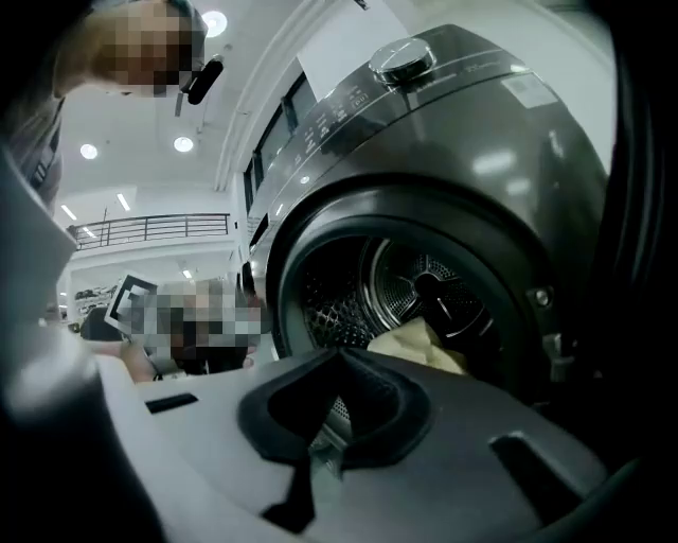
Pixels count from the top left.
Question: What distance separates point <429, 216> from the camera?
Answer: 0.12 m

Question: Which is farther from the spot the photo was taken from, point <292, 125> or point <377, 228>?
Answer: Point <292, 125>

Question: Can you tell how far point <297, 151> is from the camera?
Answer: 0.19 m

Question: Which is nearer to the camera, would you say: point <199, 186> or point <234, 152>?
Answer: Point <234, 152>

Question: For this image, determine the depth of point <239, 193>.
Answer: 4.00 m

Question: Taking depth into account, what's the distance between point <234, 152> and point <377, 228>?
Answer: 5.61 m

